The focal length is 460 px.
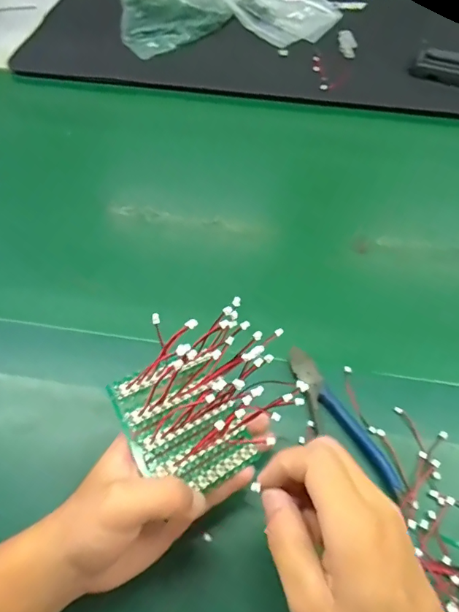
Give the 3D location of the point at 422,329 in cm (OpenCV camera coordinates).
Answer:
(28.4, 3.4, 68.0)

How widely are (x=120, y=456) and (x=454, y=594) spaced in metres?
0.233

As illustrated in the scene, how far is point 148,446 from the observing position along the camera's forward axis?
27.6cm

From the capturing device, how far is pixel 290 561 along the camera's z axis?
0.748 ft

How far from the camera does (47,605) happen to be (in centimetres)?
26.1

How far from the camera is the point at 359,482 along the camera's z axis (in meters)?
0.230

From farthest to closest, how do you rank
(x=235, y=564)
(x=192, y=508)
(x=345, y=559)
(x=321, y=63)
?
(x=321, y=63), (x=235, y=564), (x=192, y=508), (x=345, y=559)

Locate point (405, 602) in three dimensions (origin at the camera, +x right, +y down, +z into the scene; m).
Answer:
(0.080, 0.135, 0.210)

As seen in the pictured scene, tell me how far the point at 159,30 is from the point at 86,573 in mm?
708

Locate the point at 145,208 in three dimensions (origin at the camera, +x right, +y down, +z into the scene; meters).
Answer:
(-0.134, -0.154, 0.723)

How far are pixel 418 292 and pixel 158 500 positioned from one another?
558 millimetres

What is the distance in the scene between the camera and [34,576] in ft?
0.815

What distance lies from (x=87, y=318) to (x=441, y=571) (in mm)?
583

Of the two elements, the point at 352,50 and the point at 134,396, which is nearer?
the point at 134,396

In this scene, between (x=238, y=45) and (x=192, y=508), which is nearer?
(x=192, y=508)

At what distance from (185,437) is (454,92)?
2.087ft

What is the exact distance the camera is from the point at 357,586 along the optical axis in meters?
0.210

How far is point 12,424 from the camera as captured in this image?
0.364 meters

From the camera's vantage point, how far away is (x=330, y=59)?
67.2cm

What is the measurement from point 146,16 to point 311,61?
25.2cm

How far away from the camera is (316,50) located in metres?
0.692

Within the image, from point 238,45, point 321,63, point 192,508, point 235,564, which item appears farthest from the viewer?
point 238,45

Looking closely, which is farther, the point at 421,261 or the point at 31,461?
the point at 421,261
